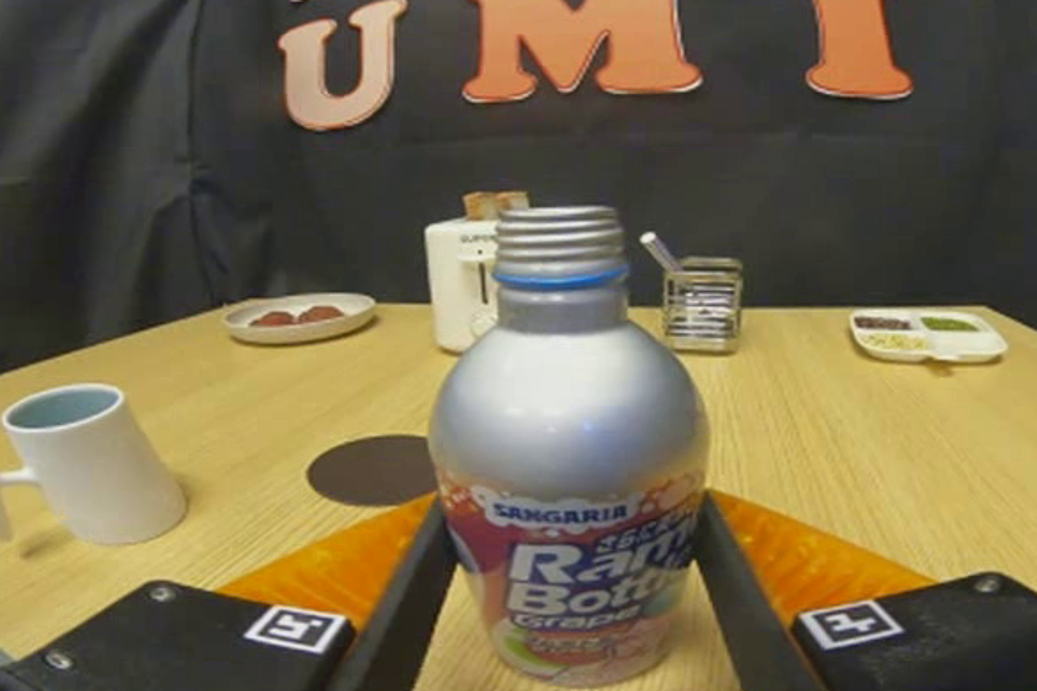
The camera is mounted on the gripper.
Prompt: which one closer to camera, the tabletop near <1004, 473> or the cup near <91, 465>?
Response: Going with the cup.

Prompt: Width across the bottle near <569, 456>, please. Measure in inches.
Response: The bottle near <569, 456>: about 2.3in.

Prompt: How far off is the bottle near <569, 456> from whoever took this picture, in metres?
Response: Estimated at 0.106m.

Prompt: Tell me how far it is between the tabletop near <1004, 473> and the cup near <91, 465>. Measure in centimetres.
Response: It comes to 47.2cm.

